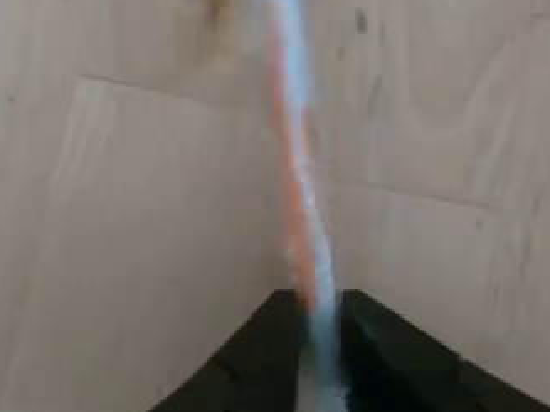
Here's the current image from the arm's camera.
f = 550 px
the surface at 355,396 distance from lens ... 0.09 m.
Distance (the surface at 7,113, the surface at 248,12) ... 0.05 m.
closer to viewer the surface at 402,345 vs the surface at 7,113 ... The surface at 402,345.
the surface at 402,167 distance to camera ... 0.10 m.
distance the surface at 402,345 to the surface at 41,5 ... 0.09 m.
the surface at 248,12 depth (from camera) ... 0.10 m.
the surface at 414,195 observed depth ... 0.10 m.
